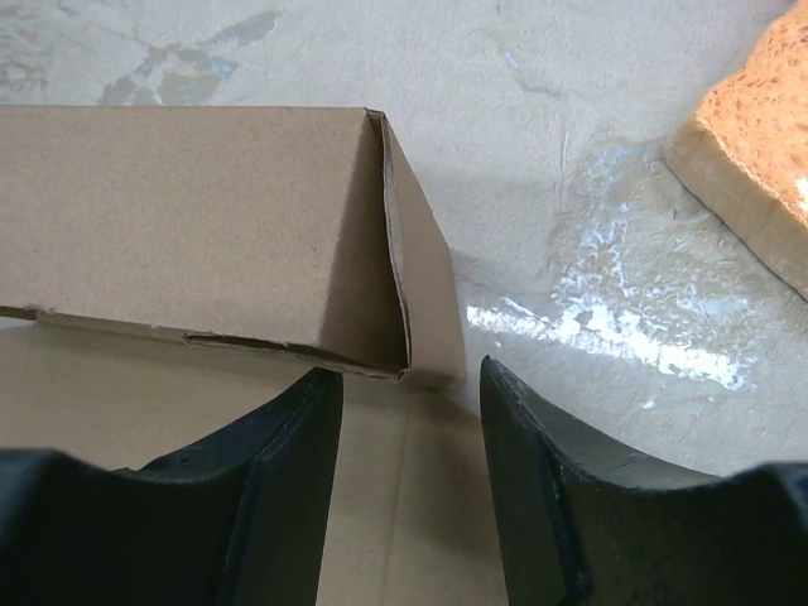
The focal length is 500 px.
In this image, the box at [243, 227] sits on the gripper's left.
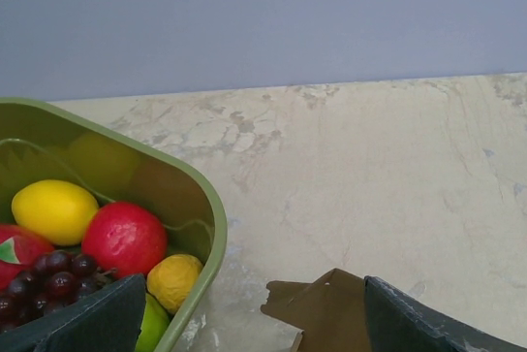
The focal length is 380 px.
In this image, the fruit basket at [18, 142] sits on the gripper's left.
